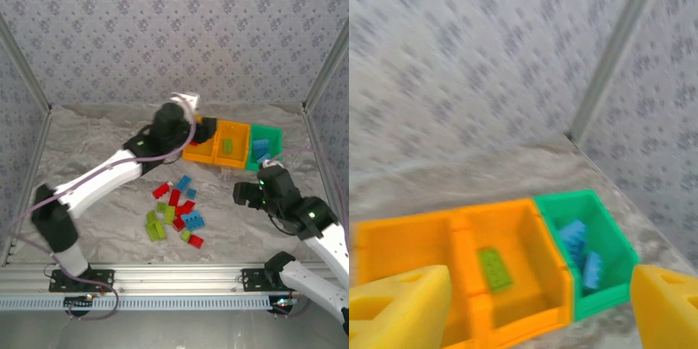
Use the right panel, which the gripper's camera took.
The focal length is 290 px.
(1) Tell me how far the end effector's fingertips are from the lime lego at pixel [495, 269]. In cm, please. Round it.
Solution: 35 centimeters
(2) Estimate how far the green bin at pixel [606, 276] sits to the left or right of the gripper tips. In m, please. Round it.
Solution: 0.11 meters to the right
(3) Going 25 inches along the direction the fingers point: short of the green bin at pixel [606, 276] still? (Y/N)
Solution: N
